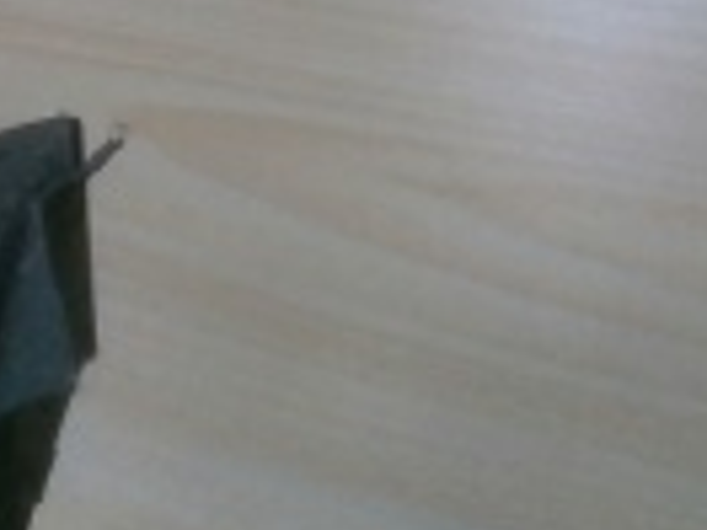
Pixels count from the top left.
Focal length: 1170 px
Give the depth of the point at (99,99) relative to the camera. [millimetres]
=> 192
How far does the point at (452,211) lie from the point of view of this shot, in millimetres?
=> 171
The point at (554,29) vs the point at (613,206): is the first one farther from the camera? Yes or no?
=> yes
If I drew a straight line from the point at (613,206) to the point at (554,29), how long would it be, in millimetres?
=> 44
please estimate depth for the point at (656,206)
[millimetres]
=> 169
The point at (425,473) closer than the point at (516,173)? Yes or no?
=> yes
Measure the point at (656,206) to the point at (425,473), straight line. [millimetres]
=> 55
